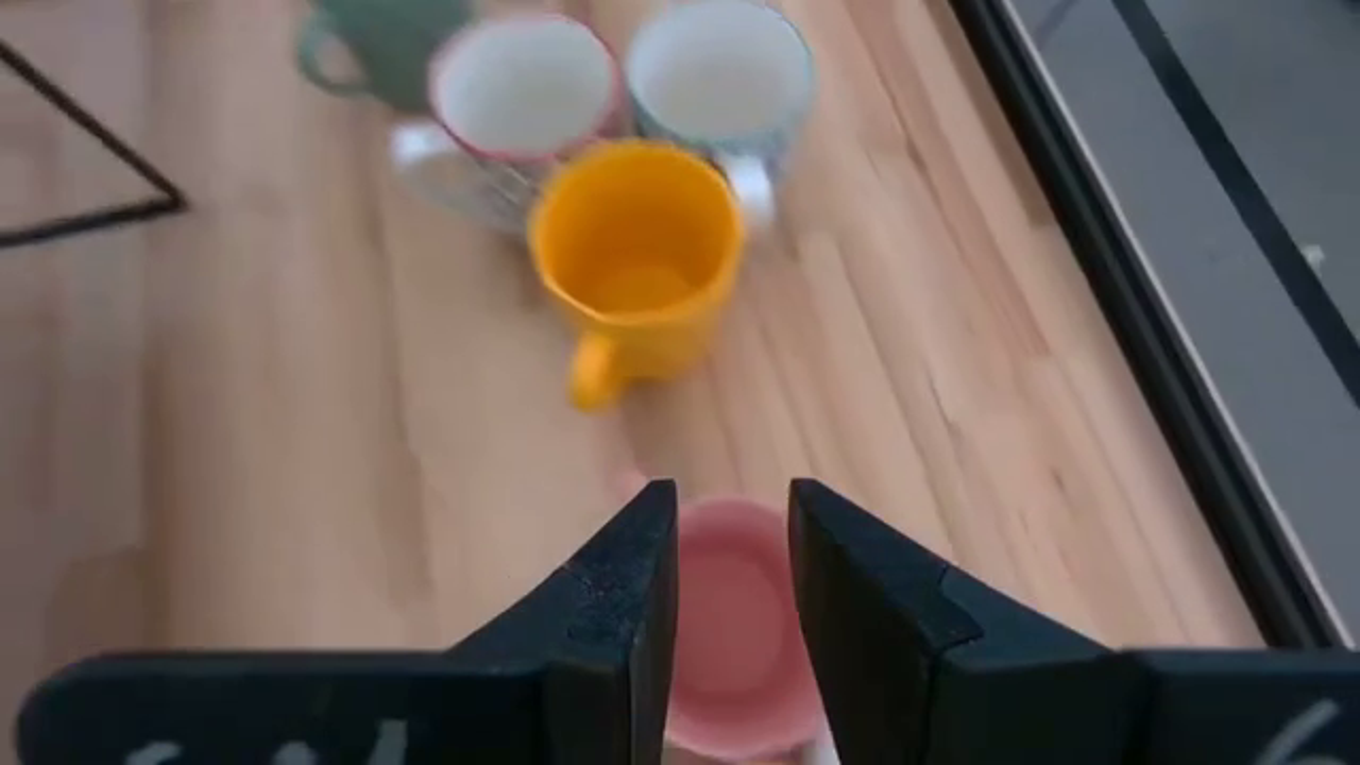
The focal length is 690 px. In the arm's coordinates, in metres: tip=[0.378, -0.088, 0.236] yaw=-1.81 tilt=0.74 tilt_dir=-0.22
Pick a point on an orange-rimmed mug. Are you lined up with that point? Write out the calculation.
Orange-rimmed mug: at (644, 213)
Spot straight below the gripper: (711, 609)
Offset right in the picture ≈ -0.033 m
Offset up in the picture ≈ 0.177 m
Picture right, in the arm's axes = (cos(yaw), sin(yaw)) = (cos(-1.81), sin(-1.81)) = (-0.237, -0.972)
Picture up, in the arm's axes = (-sin(yaw), cos(yaw)) = (0.972, -0.237)
Move = offset right × picture right + offset up × picture up = -0.033 × (-0.237, -0.972) + 0.177 × (0.972, -0.237) = (0.180, -0.010) m
Target = tip + move = (0.378, -0.088) + (0.180, -0.010) = (0.558, -0.098) m
Distance to move = √(0.180² + (-0.010)²) = 0.180 m
Lined up (within 0.02 m)? 0.180 ≥ 0.02, so no
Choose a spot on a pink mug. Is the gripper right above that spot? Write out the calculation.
Pink mug: at (744, 715)
Spot straight below the gripper: (711, 609)
Offset right in the picture ≈ 0.009 m
Offset up in the picture ≈ -0.043 m
Picture right, in the arm's axes = (cos(yaw), sin(yaw)) = (cos(-1.81), sin(-1.81)) = (-0.237, -0.972)
Picture up, in the arm's axes = (-sin(yaw), cos(yaw)) = (0.972, -0.237)
Move = offset right × picture right + offset up × picture up = 0.009 × (-0.237, -0.972) + (-0.043) × (0.972, -0.237) = (-0.044, 0.001) m
Target = tip + move = (0.378, -0.088) + (-0.044, 0.001) = (0.334, -0.087) m
Distance to move = √((-0.044)² + 0.001²) = 0.044 m
Lined up (within 0.02 m)? 0.044 ≥ 0.02, so no
